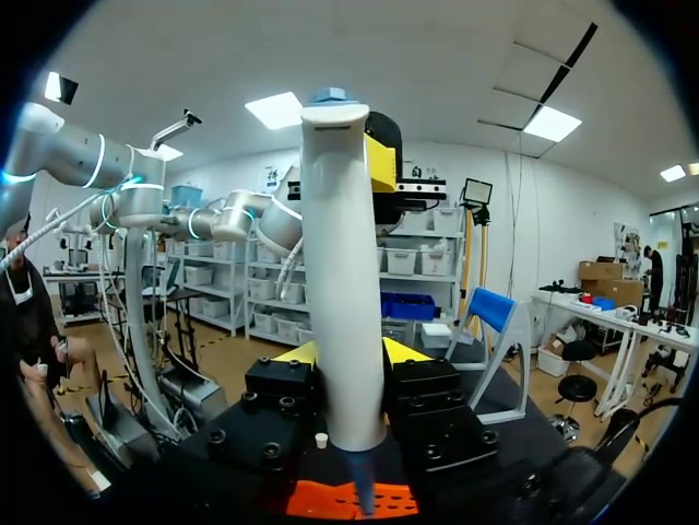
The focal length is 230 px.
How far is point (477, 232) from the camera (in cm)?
245.5
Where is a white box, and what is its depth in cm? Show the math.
Pixel: (401, 259)
Opposite edges: (388, 261), (415, 261)
Size in the image = 415 − 388 = 27 px
Real size ≈ 25.0 cm
Depth = focal length × real size ÷ size in the image = 230 × 25.0 ÷ 27 = 213.0 cm
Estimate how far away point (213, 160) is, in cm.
328.9
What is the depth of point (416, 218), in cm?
216.5
